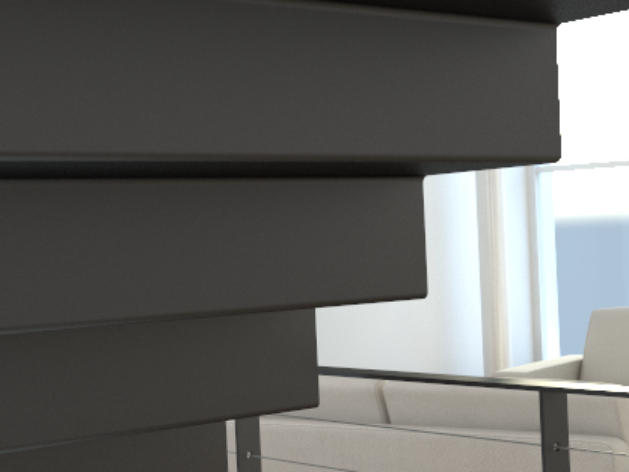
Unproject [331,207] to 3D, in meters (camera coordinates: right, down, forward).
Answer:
(0.02, -0.04, 1.71)

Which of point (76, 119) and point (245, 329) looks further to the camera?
point (245, 329)

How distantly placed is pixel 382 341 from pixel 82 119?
536 centimetres

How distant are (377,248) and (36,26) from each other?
2.27 ft

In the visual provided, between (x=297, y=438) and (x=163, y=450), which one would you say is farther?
(x=297, y=438)

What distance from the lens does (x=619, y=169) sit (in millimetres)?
7629

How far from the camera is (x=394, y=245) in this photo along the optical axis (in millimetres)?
1781

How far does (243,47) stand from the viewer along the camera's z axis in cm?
133

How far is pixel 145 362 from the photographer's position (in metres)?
1.81

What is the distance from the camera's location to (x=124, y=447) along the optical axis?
2072mm

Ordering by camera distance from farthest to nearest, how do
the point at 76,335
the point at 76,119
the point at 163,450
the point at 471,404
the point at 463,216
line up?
the point at 463,216
the point at 471,404
the point at 163,450
the point at 76,335
the point at 76,119

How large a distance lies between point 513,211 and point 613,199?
1.85 ft

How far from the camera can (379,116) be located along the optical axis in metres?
1.44

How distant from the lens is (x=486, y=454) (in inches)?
122

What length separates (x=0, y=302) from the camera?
1.42 meters

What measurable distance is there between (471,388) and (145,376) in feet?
4.94

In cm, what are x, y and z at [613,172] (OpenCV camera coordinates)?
(170, -36, 765)

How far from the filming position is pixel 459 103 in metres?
1.52

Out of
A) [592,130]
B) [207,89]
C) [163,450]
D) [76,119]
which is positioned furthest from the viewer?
[592,130]

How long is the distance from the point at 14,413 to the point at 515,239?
625cm

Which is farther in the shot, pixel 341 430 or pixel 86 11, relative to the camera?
pixel 341 430

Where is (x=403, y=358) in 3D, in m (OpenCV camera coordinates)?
(0.44, 0.61, 6.66)

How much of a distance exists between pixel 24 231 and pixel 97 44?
0.30m
